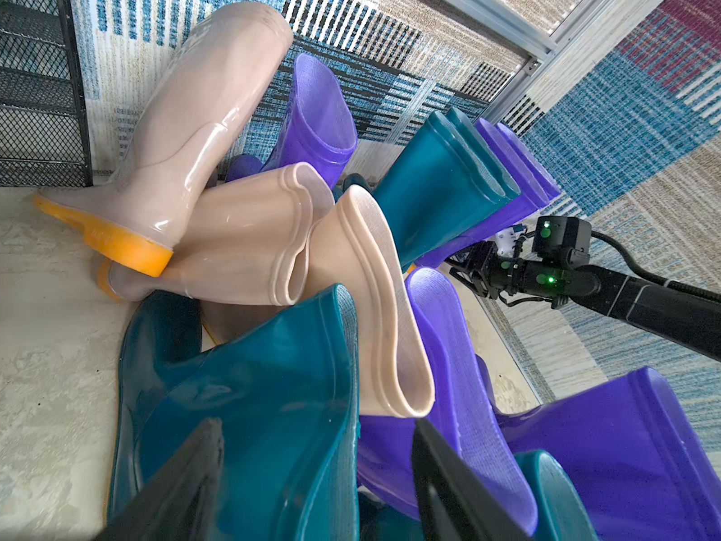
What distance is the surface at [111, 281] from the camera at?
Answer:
approximately 305 mm
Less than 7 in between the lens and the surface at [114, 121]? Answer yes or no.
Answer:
no
